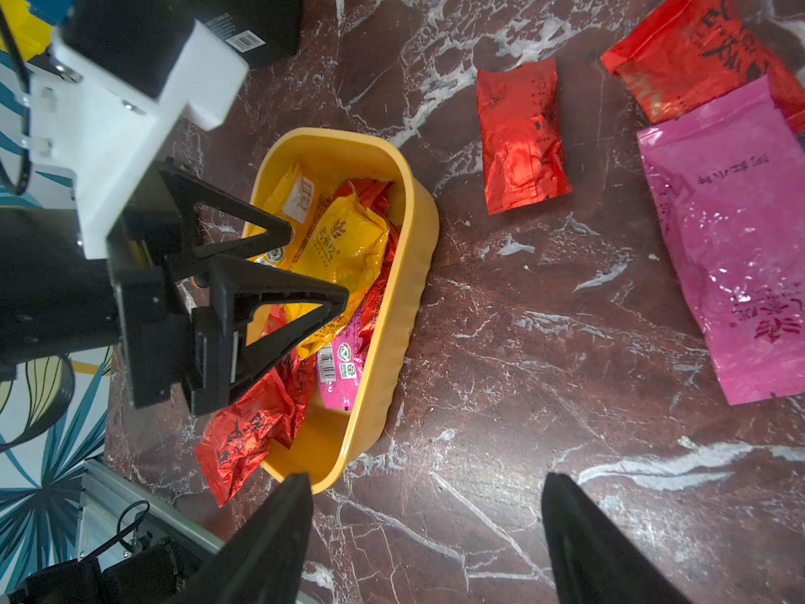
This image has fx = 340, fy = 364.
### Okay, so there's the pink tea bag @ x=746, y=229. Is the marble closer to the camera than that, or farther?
farther

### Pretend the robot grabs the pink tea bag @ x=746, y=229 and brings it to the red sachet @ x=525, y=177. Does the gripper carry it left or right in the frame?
left

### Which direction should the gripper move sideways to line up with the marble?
right

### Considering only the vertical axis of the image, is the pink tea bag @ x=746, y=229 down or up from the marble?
up

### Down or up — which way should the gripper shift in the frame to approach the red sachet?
up

